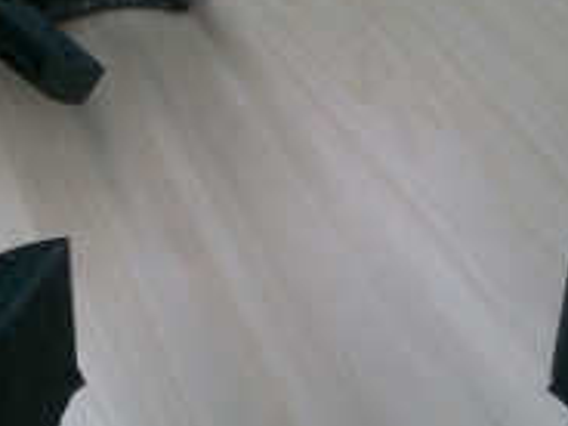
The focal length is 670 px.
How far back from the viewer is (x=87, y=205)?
27.3 cm

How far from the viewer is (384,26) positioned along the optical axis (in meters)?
0.347

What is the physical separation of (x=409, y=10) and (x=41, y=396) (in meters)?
0.314

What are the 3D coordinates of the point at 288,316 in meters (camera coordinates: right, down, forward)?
(0.001, 0.038, 0.248)

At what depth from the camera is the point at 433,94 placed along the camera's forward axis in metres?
0.320

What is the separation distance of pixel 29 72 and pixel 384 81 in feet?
0.546

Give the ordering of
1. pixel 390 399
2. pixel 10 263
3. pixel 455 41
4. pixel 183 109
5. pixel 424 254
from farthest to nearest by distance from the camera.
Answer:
pixel 455 41
pixel 183 109
pixel 424 254
pixel 390 399
pixel 10 263

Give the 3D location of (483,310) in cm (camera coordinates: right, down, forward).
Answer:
(7.4, 3.6, 25.4)

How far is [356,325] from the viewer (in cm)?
24.8

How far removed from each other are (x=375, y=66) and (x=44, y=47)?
16.7cm

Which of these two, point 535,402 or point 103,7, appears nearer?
point 535,402

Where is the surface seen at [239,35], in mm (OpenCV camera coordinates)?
(-23, -89, 338)

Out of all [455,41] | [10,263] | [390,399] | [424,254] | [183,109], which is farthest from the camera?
[455,41]

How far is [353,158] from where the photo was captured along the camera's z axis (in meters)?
0.294

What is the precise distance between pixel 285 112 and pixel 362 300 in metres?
0.100

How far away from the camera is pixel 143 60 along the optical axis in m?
0.325

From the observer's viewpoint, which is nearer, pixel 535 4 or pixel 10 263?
pixel 10 263

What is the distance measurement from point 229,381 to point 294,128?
0.400 ft

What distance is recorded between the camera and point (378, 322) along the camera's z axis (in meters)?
0.249

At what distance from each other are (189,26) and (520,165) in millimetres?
173

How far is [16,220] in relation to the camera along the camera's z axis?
0.267 metres

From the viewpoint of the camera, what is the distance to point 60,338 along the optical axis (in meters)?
0.090

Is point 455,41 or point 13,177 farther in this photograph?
point 455,41
